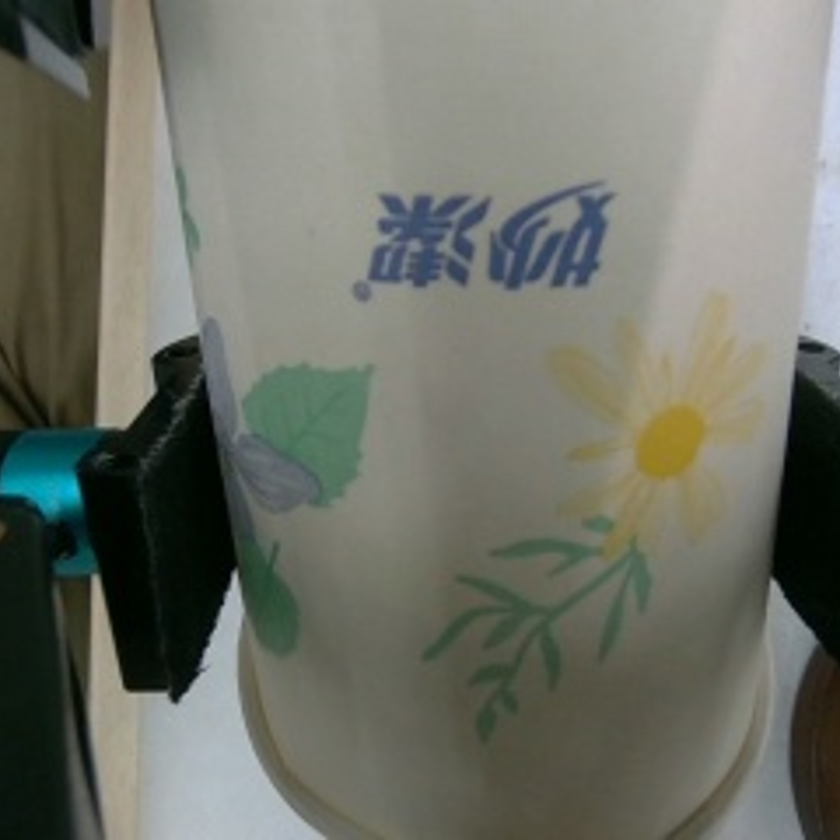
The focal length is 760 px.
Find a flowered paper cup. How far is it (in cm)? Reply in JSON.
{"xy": [481, 351], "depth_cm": 6.3}
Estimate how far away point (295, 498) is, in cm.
7.3
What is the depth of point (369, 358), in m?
0.065
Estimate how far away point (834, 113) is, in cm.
22.6
